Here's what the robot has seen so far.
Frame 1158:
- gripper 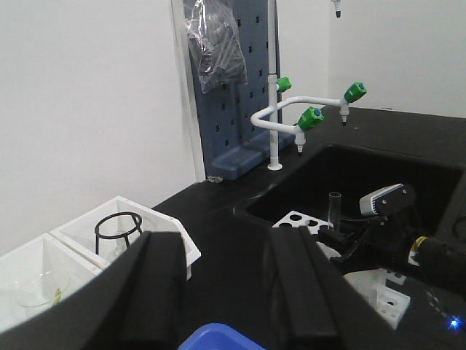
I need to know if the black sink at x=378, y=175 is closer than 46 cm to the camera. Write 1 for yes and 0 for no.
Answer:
0
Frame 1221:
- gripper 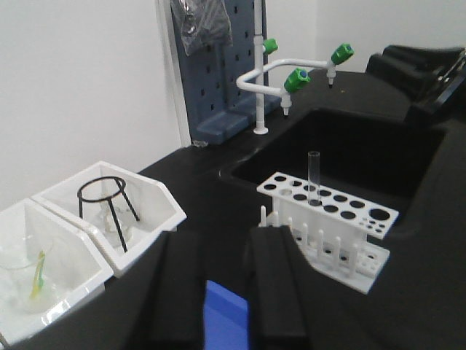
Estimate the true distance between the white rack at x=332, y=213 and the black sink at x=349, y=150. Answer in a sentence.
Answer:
It's about 61.8 cm.
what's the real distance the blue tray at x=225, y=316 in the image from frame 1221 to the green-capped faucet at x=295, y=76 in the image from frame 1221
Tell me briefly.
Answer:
roughly 49.9 cm
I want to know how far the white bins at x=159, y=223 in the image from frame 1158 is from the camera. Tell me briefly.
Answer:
Close to 68.7 cm.
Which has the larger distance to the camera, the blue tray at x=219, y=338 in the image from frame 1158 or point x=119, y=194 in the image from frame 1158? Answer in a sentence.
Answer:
Point x=119, y=194 in the image from frame 1158, it's more distant.
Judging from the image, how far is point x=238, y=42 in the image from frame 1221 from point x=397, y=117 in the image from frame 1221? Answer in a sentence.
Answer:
That's roughly 52.8 cm.
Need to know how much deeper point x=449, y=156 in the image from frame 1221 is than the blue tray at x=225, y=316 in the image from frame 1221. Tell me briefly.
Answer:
Around 34.1 cm deeper.
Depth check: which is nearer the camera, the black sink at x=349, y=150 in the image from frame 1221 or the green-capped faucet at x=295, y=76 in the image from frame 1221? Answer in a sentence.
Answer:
The green-capped faucet is closer.
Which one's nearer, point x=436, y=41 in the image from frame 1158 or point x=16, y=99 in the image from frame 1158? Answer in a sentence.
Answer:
Point x=16, y=99 in the image from frame 1158 is nearer the lens.
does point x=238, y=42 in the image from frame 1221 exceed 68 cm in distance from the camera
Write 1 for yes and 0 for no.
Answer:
1
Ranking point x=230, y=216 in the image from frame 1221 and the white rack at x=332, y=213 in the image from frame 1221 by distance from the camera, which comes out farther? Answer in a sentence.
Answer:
Point x=230, y=216 in the image from frame 1221 sits farther back.
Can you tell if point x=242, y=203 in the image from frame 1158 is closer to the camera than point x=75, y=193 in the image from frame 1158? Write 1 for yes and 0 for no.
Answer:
0
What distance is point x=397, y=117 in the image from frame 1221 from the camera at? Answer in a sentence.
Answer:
It's roughly 108.0 cm from the lens.
